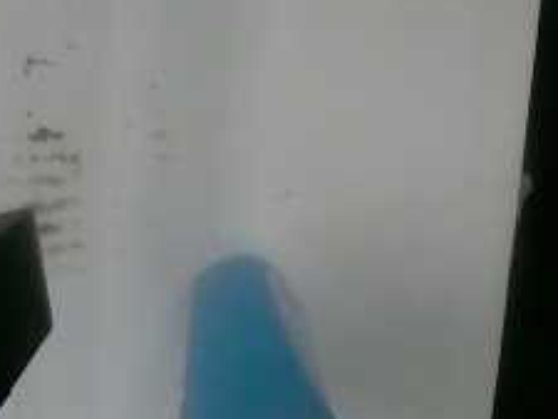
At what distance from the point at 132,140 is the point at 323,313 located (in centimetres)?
13.1

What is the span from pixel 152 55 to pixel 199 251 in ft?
0.319

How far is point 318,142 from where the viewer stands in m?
0.265

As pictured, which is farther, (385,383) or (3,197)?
(385,383)

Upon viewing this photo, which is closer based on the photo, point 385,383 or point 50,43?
point 50,43

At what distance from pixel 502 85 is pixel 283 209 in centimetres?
12.4

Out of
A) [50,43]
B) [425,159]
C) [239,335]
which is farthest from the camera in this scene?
[425,159]

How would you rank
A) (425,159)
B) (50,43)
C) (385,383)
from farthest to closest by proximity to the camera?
(385,383) → (425,159) → (50,43)

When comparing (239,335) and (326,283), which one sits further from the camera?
(326,283)

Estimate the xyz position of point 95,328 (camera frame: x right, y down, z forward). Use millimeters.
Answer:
(-94, 61, 270)

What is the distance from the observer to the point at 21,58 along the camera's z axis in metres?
0.243

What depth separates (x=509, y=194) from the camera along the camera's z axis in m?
0.281

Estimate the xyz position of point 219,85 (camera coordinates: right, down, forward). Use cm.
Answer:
(-2.9, -5.9, 25.5)

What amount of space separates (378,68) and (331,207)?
0.234 feet

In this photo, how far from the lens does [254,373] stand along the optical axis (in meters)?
0.154

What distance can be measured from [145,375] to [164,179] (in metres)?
0.104

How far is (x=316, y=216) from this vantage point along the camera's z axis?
0.272 metres

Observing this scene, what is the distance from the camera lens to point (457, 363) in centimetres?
29.6

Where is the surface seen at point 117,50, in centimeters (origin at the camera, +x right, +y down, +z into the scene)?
(-7.5, -7.4, 24.7)

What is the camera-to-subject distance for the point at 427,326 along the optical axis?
29.0cm

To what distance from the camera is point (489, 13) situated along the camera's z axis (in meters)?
0.264

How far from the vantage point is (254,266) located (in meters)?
0.261

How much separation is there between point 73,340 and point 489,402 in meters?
0.227
